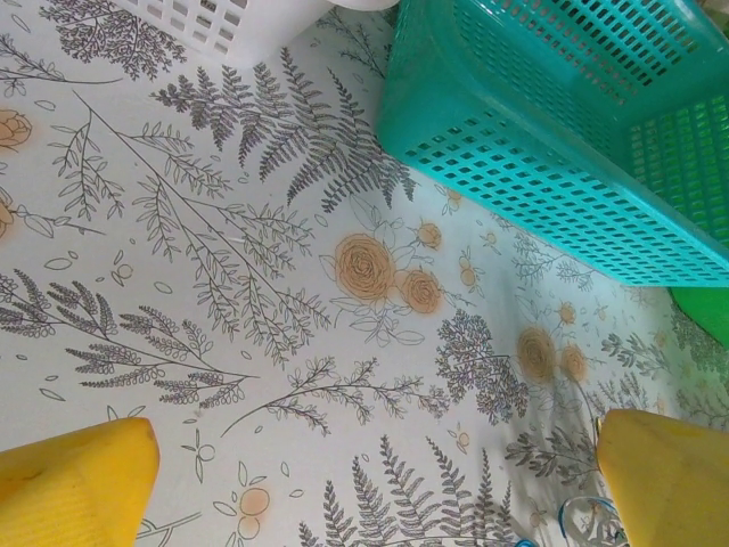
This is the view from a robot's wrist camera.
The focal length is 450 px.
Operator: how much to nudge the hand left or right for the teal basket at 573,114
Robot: Right: 19.5 centimeters
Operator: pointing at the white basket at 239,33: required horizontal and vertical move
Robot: Left: 6.2 centimeters; up: 8.3 centimeters
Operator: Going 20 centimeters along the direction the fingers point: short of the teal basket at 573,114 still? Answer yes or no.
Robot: Yes
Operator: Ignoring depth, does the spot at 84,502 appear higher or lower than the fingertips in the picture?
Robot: Lower
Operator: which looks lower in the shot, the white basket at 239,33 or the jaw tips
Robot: The jaw tips
